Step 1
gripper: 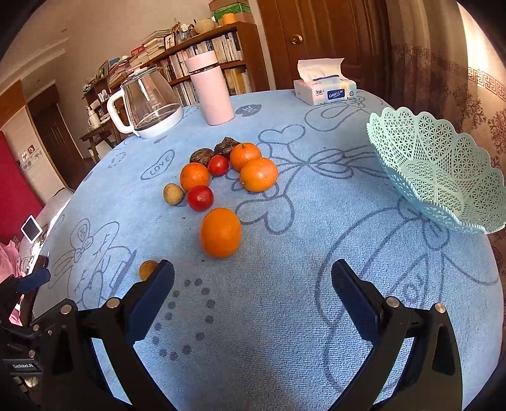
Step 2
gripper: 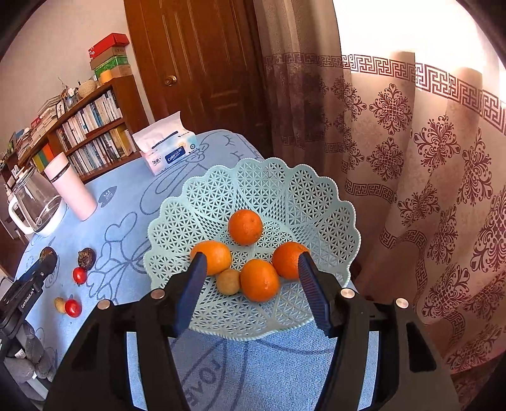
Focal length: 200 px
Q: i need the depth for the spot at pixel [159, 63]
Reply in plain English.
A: About 867 mm from the camera.
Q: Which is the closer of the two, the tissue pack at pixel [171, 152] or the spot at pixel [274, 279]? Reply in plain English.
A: Closer: the spot at pixel [274, 279]
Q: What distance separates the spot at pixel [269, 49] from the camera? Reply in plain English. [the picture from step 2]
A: Approximately 658 mm.
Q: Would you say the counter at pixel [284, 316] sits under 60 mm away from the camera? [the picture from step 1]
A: no
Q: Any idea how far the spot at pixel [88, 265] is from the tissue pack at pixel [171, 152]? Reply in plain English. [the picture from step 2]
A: Roughly 283 mm.
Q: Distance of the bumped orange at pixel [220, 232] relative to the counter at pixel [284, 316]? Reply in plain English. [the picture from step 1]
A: Around 81 mm, point to point.
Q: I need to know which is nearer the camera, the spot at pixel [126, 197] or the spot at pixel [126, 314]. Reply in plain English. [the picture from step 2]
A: The spot at pixel [126, 314] is the nearer one.
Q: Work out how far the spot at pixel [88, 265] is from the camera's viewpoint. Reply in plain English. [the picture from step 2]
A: The camera is 223 mm from the spot at pixel [88, 265].
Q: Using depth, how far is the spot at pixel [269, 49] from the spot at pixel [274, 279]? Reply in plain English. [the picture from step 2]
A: About 924 mm.
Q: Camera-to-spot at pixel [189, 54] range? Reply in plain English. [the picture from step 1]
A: I'd say 1007 mm.
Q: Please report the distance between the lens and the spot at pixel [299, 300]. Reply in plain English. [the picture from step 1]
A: 128 mm or so.
